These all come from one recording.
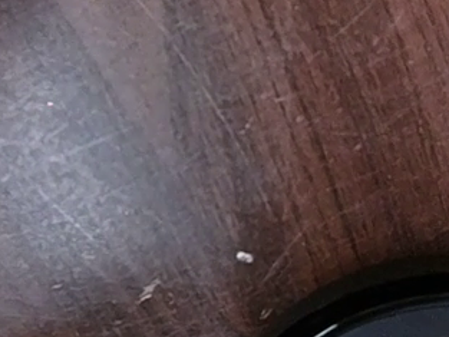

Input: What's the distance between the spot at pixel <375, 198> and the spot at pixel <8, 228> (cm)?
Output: 8.8 centimetres
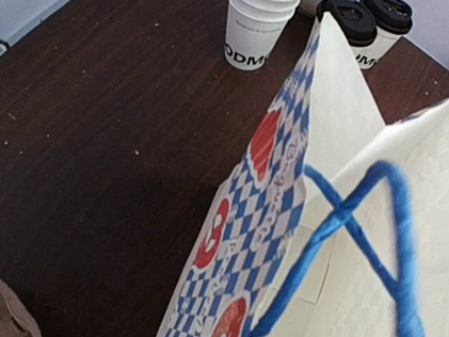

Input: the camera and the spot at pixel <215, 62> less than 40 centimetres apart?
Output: no
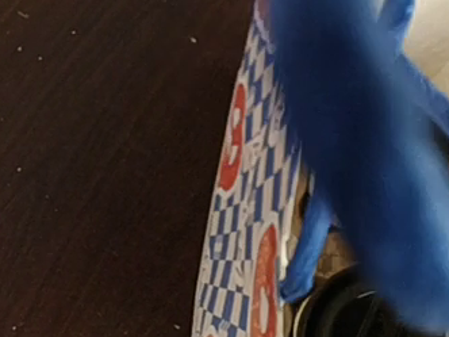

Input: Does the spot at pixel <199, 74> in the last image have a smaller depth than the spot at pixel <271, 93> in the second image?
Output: yes
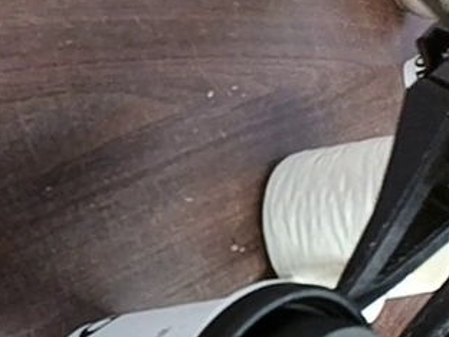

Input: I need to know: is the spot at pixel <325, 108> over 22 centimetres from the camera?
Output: yes
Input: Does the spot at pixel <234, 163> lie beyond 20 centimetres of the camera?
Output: yes
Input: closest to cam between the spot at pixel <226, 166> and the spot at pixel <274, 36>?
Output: the spot at pixel <226, 166>
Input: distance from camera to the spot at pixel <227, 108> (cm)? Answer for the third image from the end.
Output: 47.6 centimetres
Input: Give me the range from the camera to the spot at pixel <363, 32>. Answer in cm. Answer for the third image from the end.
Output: 41.7 centimetres
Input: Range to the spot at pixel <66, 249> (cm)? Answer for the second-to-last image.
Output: 37.7 centimetres
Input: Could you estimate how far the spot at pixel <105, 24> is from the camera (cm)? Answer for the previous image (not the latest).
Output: 41.5 centimetres
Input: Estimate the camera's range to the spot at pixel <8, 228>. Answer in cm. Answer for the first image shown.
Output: 11.4 centimetres
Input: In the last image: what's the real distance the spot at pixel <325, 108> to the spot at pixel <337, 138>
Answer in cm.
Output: 2.4 centimetres
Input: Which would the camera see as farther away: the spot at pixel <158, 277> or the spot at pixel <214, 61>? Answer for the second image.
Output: the spot at pixel <214, 61>
